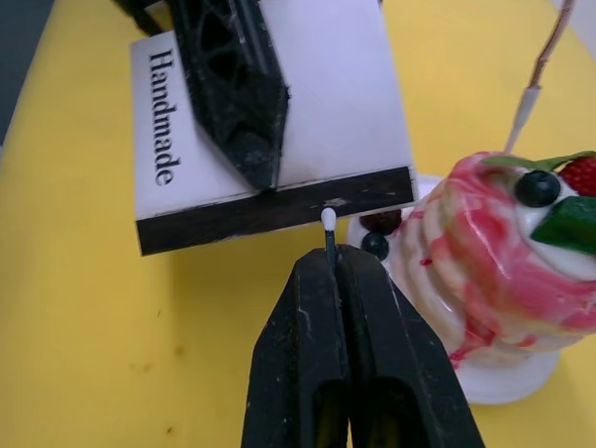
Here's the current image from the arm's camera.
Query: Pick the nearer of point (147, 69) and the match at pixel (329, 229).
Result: The match at pixel (329, 229)
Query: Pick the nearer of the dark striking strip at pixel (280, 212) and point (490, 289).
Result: The dark striking strip at pixel (280, 212)
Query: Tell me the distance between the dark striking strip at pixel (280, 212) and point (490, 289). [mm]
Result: Around 84 mm
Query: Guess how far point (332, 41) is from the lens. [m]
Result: Around 0.119 m
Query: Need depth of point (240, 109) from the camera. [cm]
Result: Around 11.1 cm
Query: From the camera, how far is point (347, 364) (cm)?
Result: Around 6.1 cm
